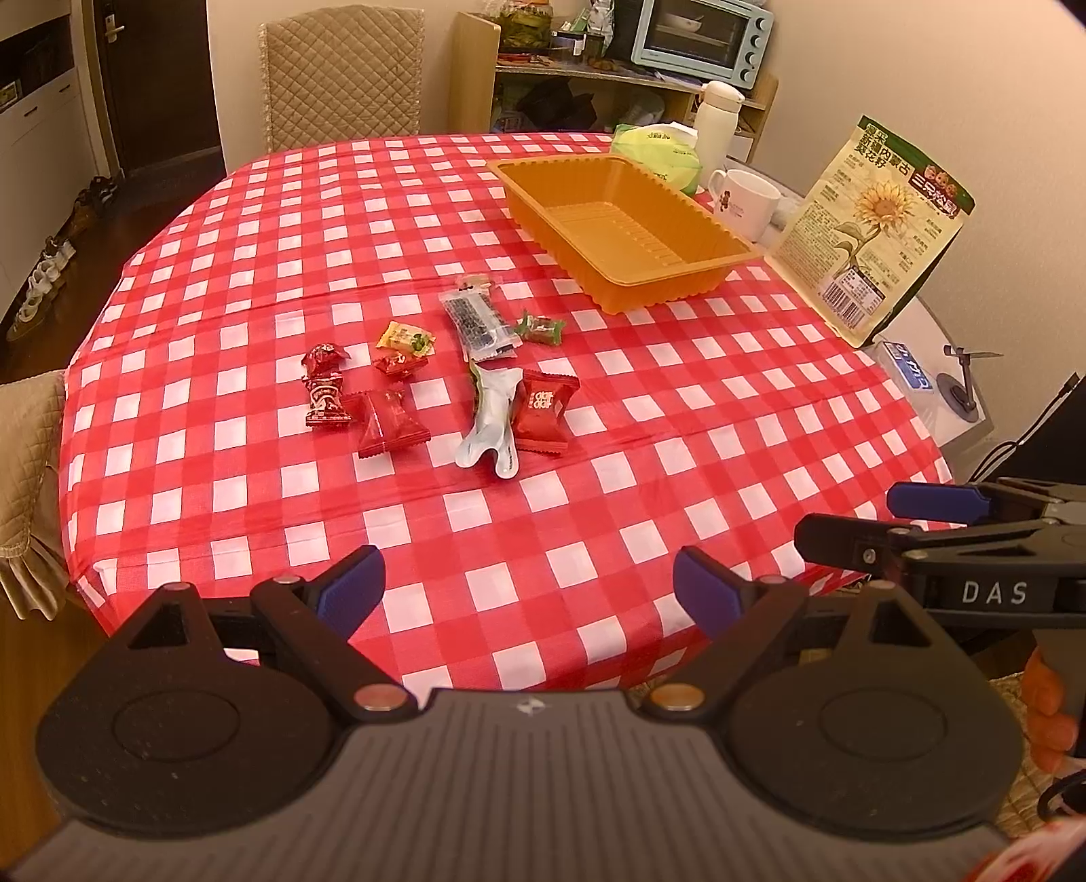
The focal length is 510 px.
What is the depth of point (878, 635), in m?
0.075
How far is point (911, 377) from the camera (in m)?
0.474
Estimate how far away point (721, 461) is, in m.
0.394
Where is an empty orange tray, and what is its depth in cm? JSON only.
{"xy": [679, 270], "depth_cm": 44.1}
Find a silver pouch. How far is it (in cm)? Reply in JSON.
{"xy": [489, 425], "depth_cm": 35.6}
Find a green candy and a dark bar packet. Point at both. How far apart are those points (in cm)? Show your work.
Green candy: at (543, 328), depth ≈ 44.7 cm
Dark bar packet: at (478, 324), depth ≈ 42.6 cm
Offset across the image ≈ 5.6 cm
Depth offset = 44.7 − 42.6 = 2.1 cm
Total distance = √(offset across the image² + depth offset²) = √(5.6² + 2.1²) = 6.0 cm
